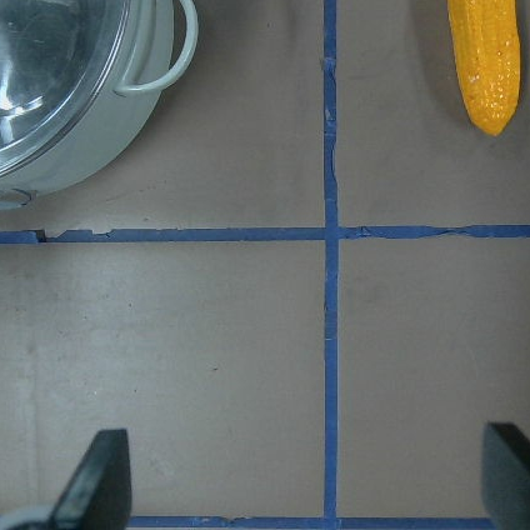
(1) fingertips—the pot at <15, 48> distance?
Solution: approx. 34.7 centimeters
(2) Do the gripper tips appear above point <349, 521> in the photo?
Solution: yes
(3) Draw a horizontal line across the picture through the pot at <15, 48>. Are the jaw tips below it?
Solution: yes
